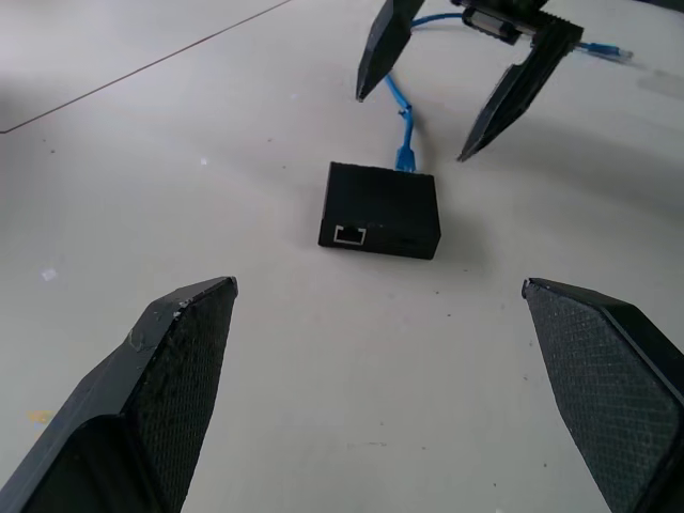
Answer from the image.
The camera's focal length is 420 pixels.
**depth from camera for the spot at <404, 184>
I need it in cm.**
roughly 22.9 cm

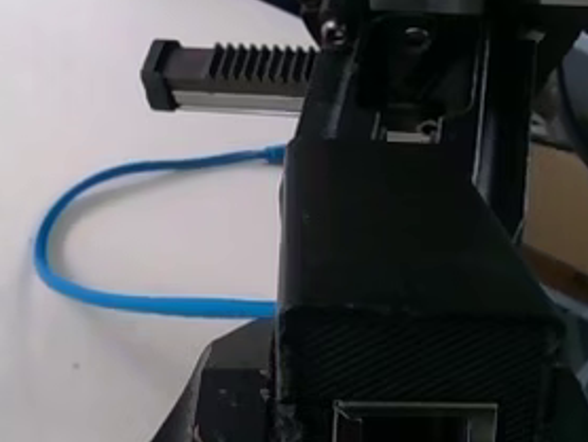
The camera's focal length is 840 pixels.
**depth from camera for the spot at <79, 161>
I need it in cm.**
roughly 39.5 cm

